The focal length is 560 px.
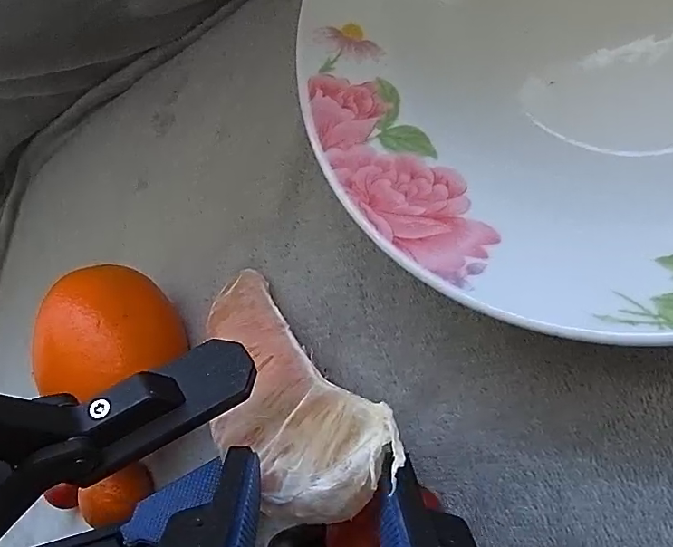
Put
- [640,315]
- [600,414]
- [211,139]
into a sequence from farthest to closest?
[211,139], [600,414], [640,315]

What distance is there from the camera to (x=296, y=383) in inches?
5.67

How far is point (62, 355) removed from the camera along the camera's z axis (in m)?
0.187

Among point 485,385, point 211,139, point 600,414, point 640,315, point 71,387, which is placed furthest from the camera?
point 211,139

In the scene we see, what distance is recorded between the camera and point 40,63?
0.270 metres

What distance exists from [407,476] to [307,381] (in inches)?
1.69

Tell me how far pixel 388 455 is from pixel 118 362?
11.1 cm

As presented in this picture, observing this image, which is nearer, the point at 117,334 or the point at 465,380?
the point at 465,380

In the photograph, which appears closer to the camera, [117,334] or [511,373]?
[511,373]

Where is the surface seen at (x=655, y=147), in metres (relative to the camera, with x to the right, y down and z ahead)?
(0.071, -0.030, 0.108)

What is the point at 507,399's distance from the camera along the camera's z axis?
129 millimetres

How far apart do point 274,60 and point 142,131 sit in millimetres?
103

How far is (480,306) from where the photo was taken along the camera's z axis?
0.104m

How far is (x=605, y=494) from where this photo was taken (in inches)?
4.21

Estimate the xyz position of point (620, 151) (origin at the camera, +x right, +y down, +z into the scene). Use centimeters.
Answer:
(6.5, -2.9, 11.4)

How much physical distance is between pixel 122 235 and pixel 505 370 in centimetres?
21.4

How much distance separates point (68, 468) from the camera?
0.374ft

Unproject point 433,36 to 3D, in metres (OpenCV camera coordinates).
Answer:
(0.028, -0.068, 0.148)

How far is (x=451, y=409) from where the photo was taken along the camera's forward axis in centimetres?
13.8

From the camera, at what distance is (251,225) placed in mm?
204

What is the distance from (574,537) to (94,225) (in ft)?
0.946

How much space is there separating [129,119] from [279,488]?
0.793ft
